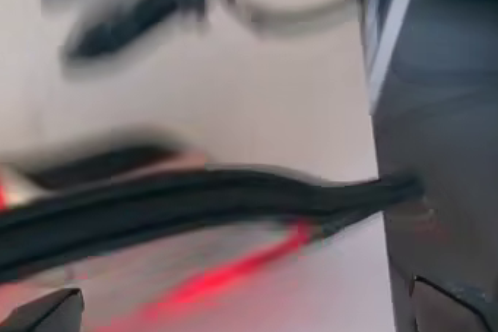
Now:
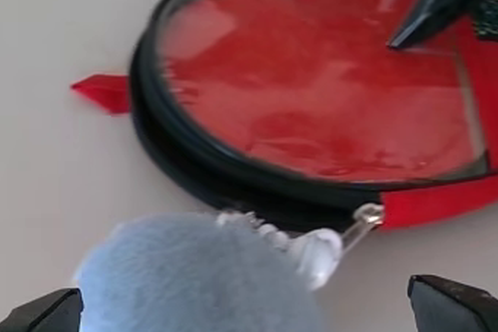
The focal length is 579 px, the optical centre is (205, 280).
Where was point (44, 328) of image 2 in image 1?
on the gripper
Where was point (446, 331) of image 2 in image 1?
on the gripper
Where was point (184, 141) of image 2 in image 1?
out of view
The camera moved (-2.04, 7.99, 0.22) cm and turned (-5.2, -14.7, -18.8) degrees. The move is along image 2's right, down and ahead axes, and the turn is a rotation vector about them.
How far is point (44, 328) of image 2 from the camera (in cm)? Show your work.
In image 1: it moves with the camera, so can't triangulate
Depth by eye ≈ 10.4 cm
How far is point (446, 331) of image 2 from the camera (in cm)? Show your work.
In image 1: it moves with the camera, so can't triangulate
Depth by eye ≈ 10.6 cm
